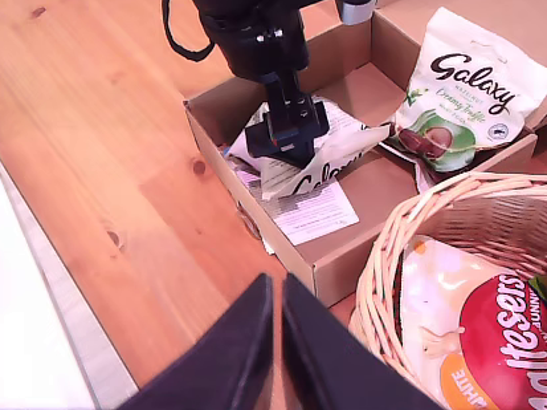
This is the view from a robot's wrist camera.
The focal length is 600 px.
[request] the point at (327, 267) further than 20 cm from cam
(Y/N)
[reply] Y
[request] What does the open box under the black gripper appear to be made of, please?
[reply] It appears to be made of brown cardboard.
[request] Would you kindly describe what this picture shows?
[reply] A black robotic gripper reaches into a cardboard box holding Galaxy bags on a wooden surface, with a woven basket containing a Maltesers bag nearby.
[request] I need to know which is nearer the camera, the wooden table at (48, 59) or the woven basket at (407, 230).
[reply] Looking at the wooden table at (48, 59) and the woven basket at (407, 230), what sits nearer the lens is the woven basket.
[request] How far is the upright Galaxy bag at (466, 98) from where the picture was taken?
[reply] In camera coordinates, the upright Galaxy bag at (466, 98) has a depth of 47.4 cm.
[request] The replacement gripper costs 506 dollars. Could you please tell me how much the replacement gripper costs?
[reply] 506 dollars
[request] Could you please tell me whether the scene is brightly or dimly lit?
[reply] The scene is brightly lit.
